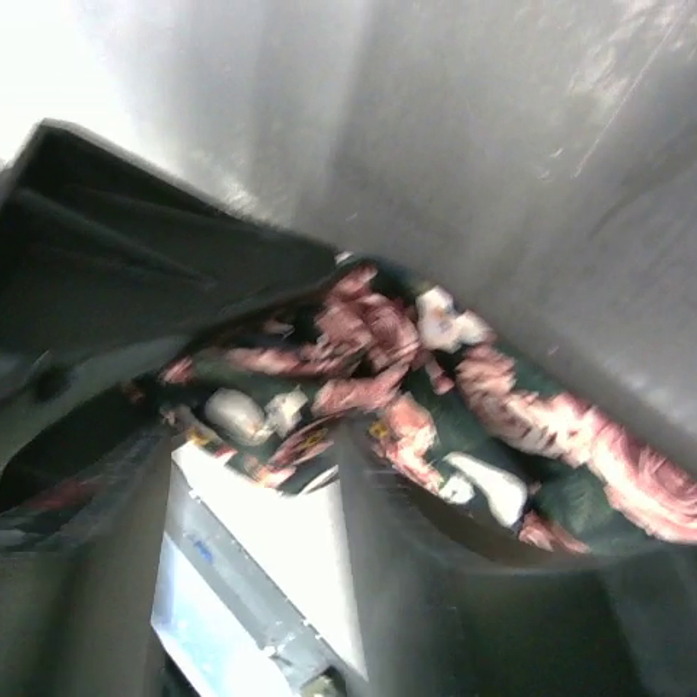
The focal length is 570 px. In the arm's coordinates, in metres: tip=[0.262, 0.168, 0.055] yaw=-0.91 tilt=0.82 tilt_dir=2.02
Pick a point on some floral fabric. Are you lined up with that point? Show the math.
Floral fabric: pixel (465, 417)
Spot straight below the gripper: (255, 430)
Gap right in the image ≈ 0.038 m
Gap up in the image ≈ 0.008 m
Image right, in the arm's axes = (cos(yaw), sin(yaw)) = (cos(-0.91), sin(-0.91)) = (0.614, -0.790)
Image up, in the arm's axes = (-sin(yaw), cos(yaw)) = (0.790, 0.614)
Move = gap right × image right + gap up × image up = 0.038 × (0.614, -0.790) + 0.008 × (0.790, 0.614) = (0.030, -0.025) m
Goal = tip + move = (0.262, 0.168) + (0.030, -0.025) = (0.292, 0.143) m
Distance to move = √(0.030² + (-0.025)²) = 0.039 m
Lined up (within 0.02 m)? 0.039 ≥ 0.02, so no
